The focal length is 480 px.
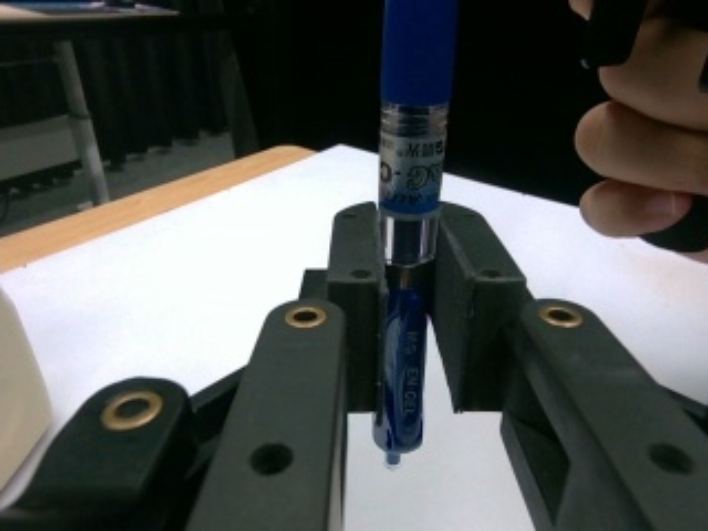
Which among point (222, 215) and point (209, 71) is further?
point (209, 71)

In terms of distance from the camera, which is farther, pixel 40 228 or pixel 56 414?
pixel 40 228

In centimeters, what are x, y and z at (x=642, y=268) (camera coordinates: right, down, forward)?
(23.8, 0.3, 38.7)

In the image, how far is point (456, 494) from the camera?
0.22 metres

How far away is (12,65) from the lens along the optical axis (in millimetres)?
1746

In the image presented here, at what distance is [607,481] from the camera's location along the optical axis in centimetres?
4.8

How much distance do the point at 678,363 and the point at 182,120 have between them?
2.53m

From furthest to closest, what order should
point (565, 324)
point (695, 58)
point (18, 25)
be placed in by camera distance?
point (18, 25)
point (695, 58)
point (565, 324)

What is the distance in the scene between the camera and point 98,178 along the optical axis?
1.70 m

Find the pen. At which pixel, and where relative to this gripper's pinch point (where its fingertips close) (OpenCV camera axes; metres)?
(405, 266), offset (-0.003, -0.002, -0.013)

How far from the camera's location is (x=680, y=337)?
0.31 metres

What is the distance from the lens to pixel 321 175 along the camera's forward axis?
54.4 cm

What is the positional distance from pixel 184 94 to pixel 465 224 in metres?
2.60

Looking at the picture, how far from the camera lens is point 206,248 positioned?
15.82 inches

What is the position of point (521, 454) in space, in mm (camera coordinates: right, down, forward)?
(26, 30, 75)

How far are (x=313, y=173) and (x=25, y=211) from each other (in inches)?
69.71

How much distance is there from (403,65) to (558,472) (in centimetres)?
6.7

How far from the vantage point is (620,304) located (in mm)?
344
